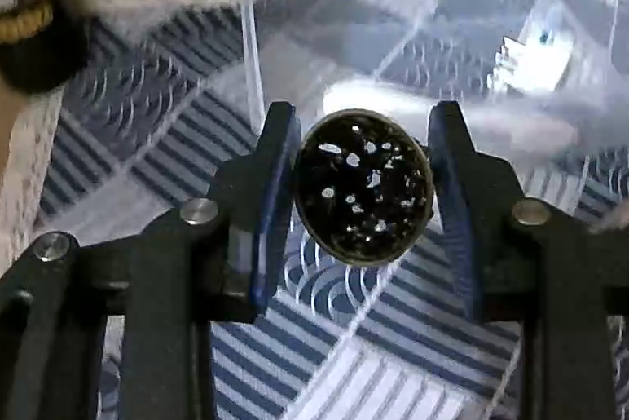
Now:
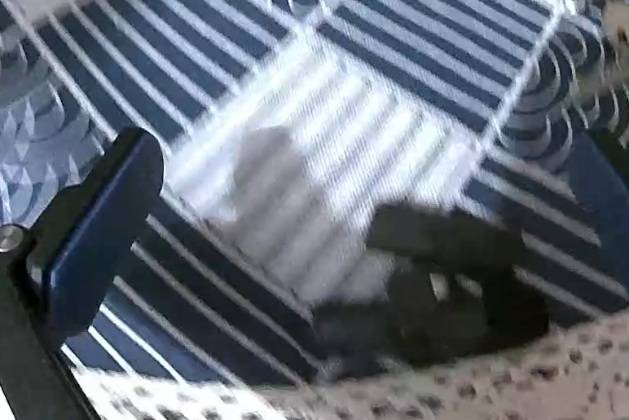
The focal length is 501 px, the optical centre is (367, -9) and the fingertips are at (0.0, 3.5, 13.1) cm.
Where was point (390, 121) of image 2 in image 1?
[422, 402]
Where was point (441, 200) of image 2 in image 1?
out of view
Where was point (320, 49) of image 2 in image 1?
[363, 351]
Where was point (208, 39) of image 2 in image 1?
[271, 349]
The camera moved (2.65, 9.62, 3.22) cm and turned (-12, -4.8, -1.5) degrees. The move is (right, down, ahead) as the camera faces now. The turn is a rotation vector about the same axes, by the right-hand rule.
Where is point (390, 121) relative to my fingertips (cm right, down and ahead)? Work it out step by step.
In image 1: (422, 402)
Lens distortion: too large to triangulate
Estimated depth: about 15.7 cm
Right of the camera = (x - centre x) * depth / focal length = (390 - 367) * 15.7 / 501 = 0.7 cm
Down from the camera = (y - centre y) * depth / focal length = (121 - (-9)) * 15.7 / 501 = 4.1 cm
Offset = (right, down, depth) - fingertips = (0.7, 4.1, 15.7) - (0.0, 3.5, 13.1) = (0.7, 0.6, 2.6) cm
Is that point where the fingertips would close? no
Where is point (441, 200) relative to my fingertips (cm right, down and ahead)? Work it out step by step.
In image 1: out of view, so can't triangulate
Estimated depth: about 14.0 cm
Right of the camera: about 2.2 cm
Down from the camera: about 6.3 cm
Offset = (right, down, depth) - fingertips = (2.2, 6.3, 14.0) - (0.0, 3.5, 13.1) = (2.2, 2.8, 0.9) cm
Is that point where the fingertips would close? no
